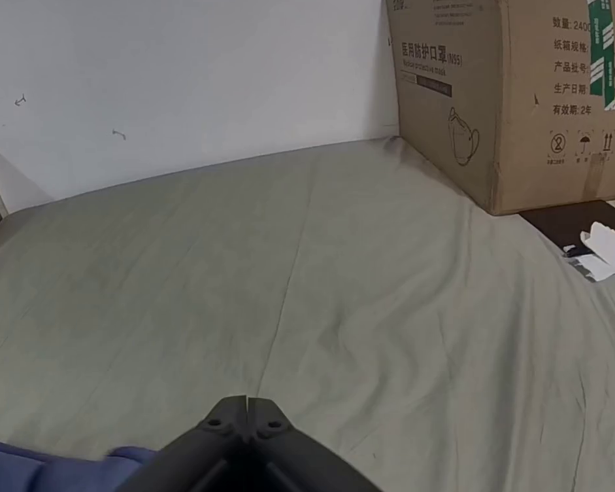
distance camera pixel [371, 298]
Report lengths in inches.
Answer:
Roughly 20.6 inches
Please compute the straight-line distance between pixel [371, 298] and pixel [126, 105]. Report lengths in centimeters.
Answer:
Roughly 99.6 centimeters
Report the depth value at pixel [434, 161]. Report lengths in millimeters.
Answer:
Roughly 954 millimeters
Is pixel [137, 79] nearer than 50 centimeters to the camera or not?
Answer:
No
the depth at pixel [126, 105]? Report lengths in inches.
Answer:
Roughly 41.1 inches
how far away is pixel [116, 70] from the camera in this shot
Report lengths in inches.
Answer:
Roughly 38.6 inches
